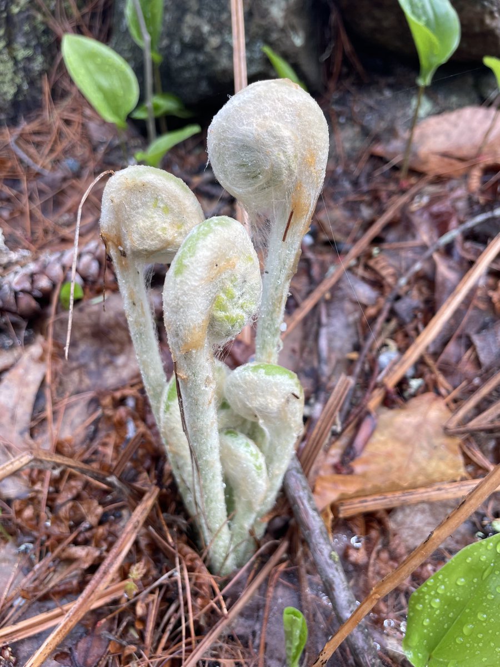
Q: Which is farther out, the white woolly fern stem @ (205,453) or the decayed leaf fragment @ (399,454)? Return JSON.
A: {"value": "decayed leaf fragment"}
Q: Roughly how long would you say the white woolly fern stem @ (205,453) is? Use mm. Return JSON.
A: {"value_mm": 56}
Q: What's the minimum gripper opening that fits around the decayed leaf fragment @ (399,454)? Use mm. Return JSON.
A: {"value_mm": 28}
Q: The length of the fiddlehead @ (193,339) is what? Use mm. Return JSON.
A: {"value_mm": 78}
